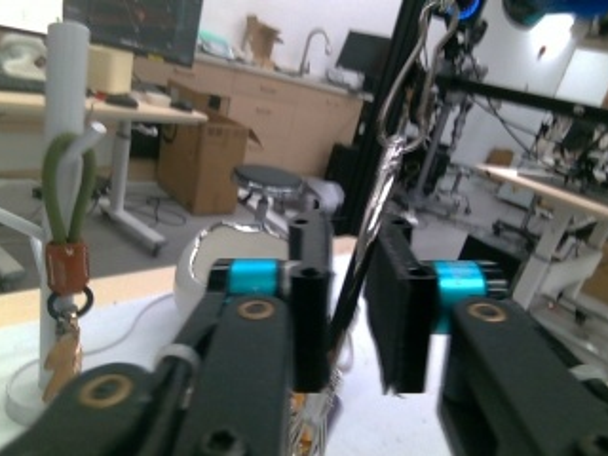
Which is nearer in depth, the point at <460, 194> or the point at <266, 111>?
point at <266, 111>
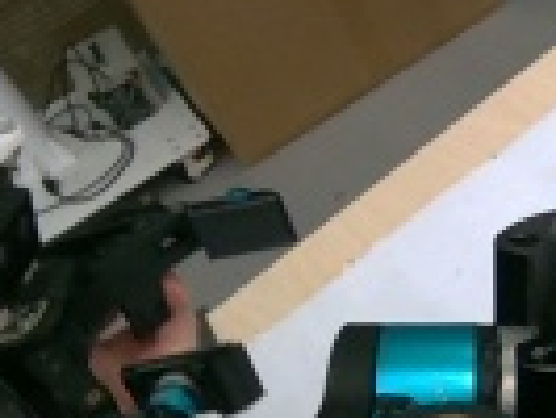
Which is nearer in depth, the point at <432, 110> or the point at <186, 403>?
point at <186, 403>
